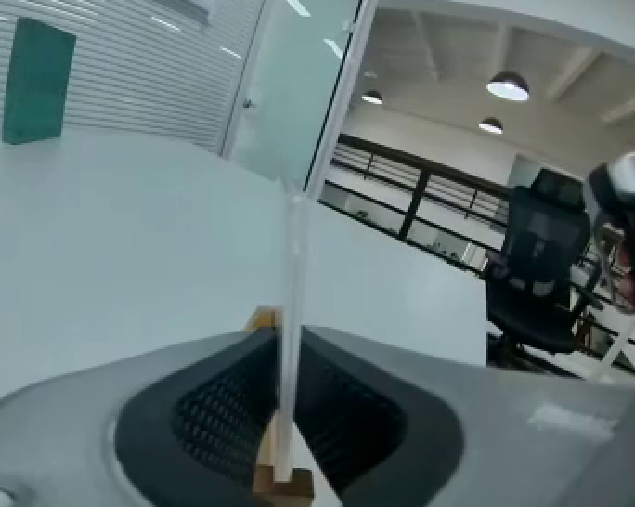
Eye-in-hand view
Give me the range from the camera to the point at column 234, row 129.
117 cm.
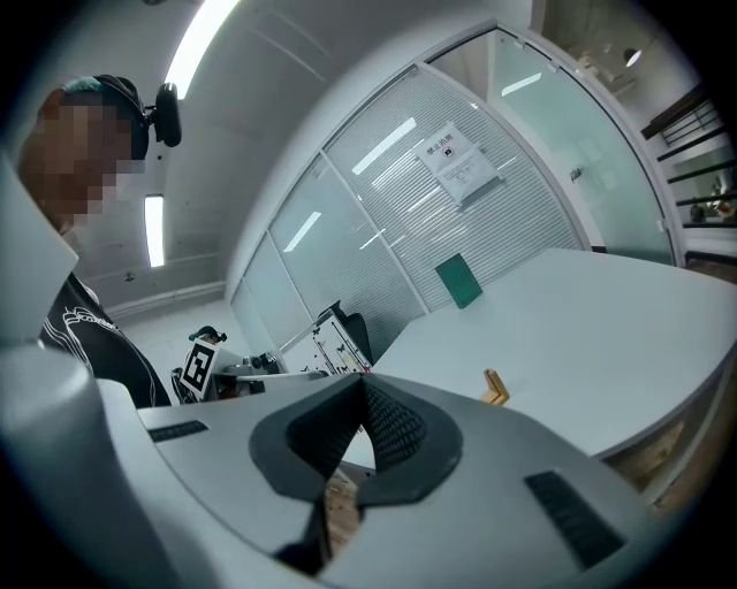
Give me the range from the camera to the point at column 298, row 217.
165 cm.
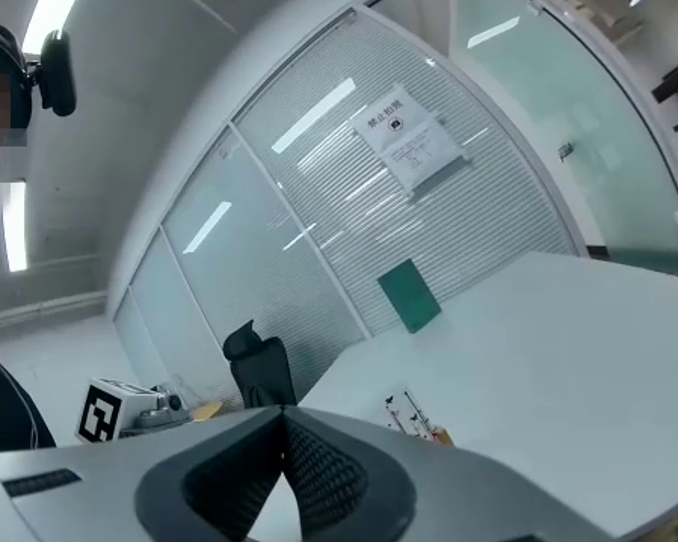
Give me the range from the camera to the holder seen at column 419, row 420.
26 cm.
